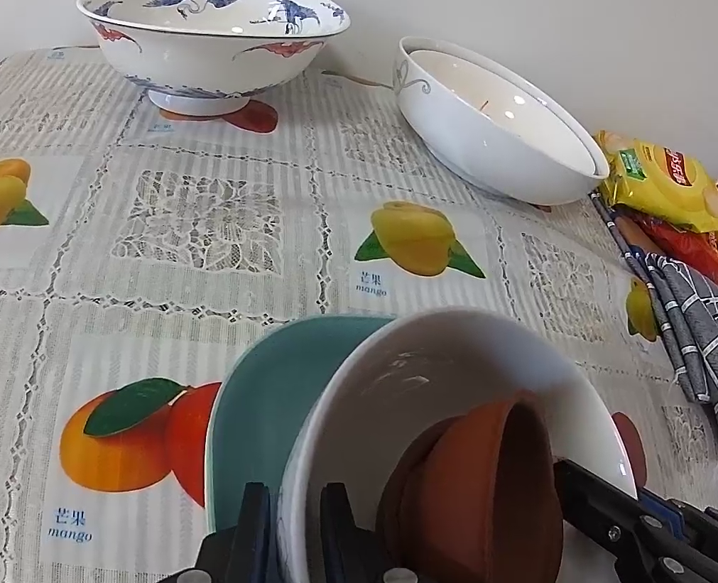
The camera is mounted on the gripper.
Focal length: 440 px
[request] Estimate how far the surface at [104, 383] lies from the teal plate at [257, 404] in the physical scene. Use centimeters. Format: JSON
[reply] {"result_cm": 6.8}
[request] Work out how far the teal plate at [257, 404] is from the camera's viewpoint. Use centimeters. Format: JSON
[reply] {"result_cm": 12.8}
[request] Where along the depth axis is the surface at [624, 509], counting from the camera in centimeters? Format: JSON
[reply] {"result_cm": 10.5}
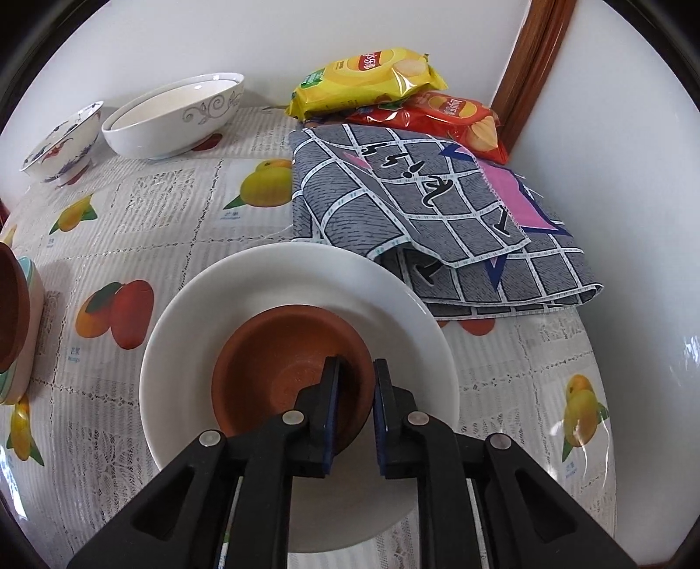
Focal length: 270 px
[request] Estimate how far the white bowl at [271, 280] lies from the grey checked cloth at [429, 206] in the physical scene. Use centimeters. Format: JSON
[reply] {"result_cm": 13.6}
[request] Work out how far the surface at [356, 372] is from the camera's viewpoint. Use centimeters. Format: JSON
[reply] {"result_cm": 11.0}
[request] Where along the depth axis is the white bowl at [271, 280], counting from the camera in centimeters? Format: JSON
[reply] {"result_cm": 11.6}
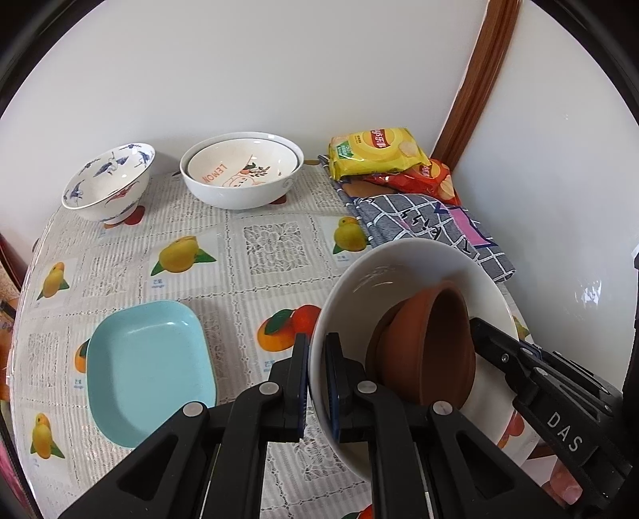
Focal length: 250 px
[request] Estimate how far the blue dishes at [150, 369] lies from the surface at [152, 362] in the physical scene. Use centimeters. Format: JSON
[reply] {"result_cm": 0.9}
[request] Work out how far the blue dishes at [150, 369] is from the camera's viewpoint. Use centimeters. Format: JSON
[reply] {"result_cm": 19.6}
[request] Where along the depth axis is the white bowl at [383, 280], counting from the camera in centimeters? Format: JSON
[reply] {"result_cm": 12.5}
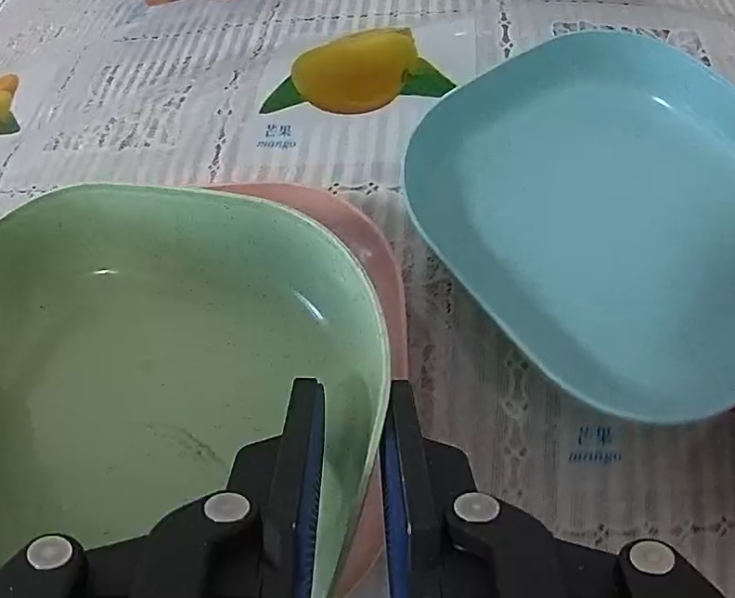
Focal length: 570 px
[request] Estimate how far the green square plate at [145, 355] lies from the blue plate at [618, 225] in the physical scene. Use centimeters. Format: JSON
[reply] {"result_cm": 16.2}
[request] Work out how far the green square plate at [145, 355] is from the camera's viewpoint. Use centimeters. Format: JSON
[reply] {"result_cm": 15.8}
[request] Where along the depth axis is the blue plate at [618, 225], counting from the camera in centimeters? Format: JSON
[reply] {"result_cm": 18.7}
